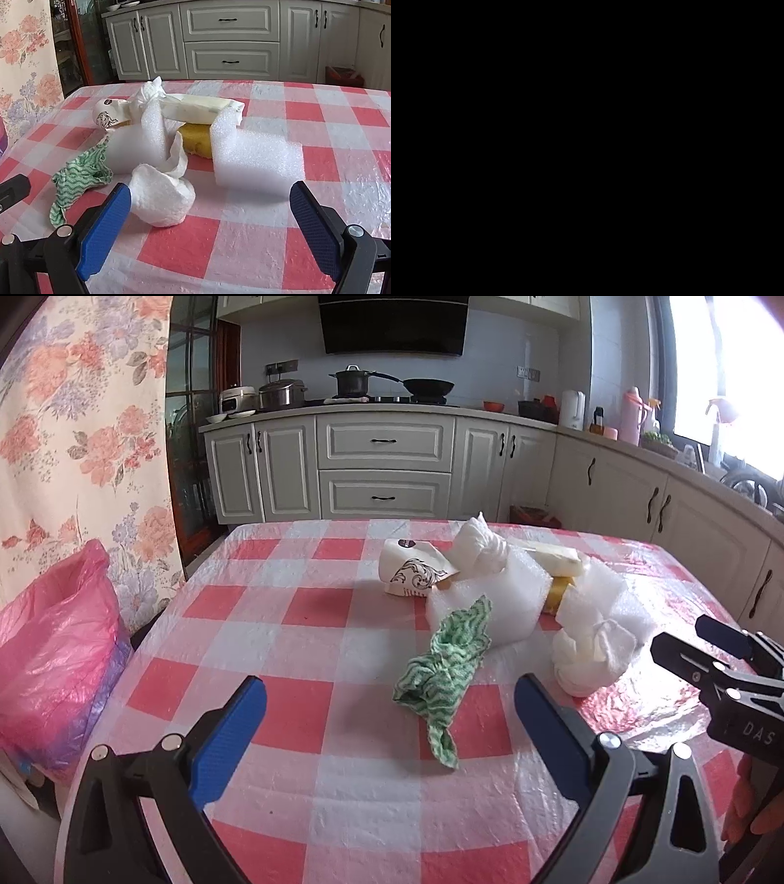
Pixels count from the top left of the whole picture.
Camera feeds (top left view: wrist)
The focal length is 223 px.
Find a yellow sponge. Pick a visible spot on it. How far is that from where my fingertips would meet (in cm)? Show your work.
Where the fingertips would meet: pixel (212, 188), depth: about 12.9 cm
Yellow sponge: pixel (196, 141), depth: about 23.5 cm
Ahead = object depth - fingertip depth = 23.5 - 12.9 = 10.6 cm
Right of the fingertips: about -1.6 cm
Down from the fingertips: about -2.1 cm
Straight-line distance = sqrt(ahead^2 + right^2 + down^2) = sqrt(10.6^2 + (-1.6)^2 + (-2.1)^2) = 10.9 cm
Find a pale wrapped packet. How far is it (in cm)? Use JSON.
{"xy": [198, 105], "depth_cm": 24.1}
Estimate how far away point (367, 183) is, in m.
0.189
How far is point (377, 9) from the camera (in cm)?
85.6
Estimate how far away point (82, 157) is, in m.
0.217
